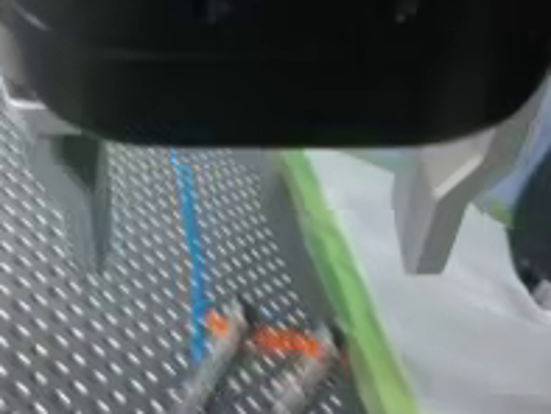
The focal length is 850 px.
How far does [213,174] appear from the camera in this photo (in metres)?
0.692

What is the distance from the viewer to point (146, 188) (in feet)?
2.013

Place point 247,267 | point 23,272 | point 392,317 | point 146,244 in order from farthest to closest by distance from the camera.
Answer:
point 392,317 > point 247,267 > point 146,244 > point 23,272

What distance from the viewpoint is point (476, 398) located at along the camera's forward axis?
0.596 m

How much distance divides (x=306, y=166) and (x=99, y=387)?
43.6 cm

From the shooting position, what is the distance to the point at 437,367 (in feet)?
1.986

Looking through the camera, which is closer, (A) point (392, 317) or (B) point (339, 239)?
(A) point (392, 317)

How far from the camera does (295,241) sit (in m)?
0.659

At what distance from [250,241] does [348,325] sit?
9.4 cm

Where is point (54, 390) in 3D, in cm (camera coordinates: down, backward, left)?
(8.7, -39.5, 10.5)

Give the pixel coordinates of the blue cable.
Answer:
[191,230]

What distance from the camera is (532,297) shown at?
890 mm

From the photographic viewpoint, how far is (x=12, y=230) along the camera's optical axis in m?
0.487

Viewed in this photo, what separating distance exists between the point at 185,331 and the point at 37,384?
116mm

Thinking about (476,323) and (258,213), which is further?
(476,323)

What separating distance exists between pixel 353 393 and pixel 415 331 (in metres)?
0.132

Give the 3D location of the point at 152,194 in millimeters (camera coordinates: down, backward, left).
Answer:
(-9, -611, 89)

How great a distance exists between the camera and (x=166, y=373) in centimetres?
45.0
